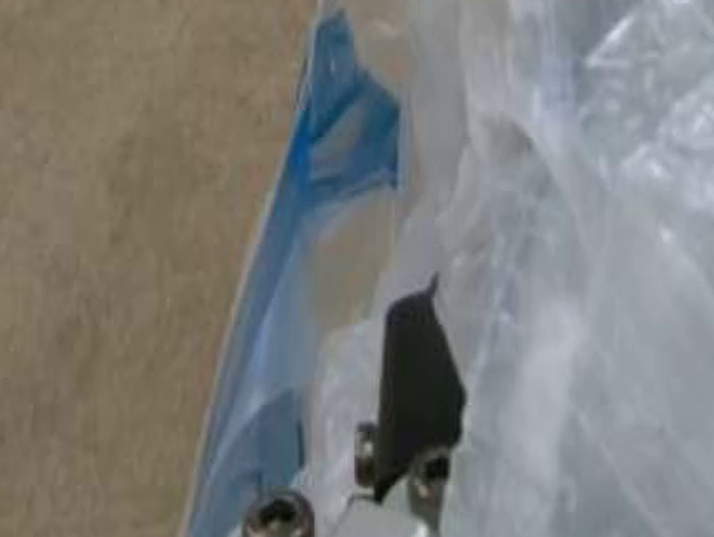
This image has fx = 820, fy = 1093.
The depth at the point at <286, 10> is 22 inches.
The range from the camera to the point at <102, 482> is 17 inches.
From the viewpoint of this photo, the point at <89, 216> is 19 inches away.
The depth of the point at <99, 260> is 19 inches.
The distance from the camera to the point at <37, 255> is 19 inches.
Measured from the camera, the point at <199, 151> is 20 inches away.
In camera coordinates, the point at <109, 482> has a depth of 17 inches.
